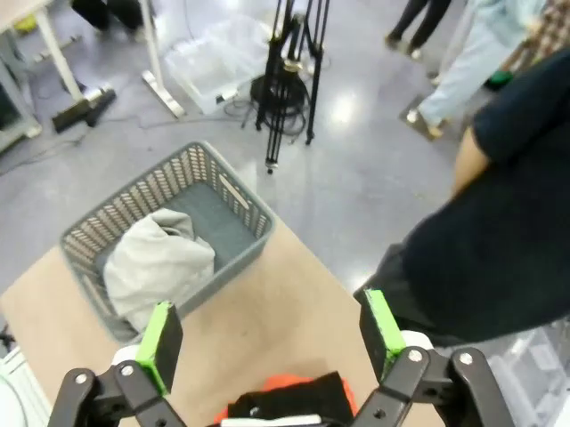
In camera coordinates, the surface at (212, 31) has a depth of 1918 millimeters.
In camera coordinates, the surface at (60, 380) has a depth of 451 millimeters.
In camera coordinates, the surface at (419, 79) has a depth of 2193 millimeters.
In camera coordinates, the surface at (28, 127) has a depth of 1532 millimeters.
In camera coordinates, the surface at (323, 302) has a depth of 573 millimeters.
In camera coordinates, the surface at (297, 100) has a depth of 1898 millimeters.
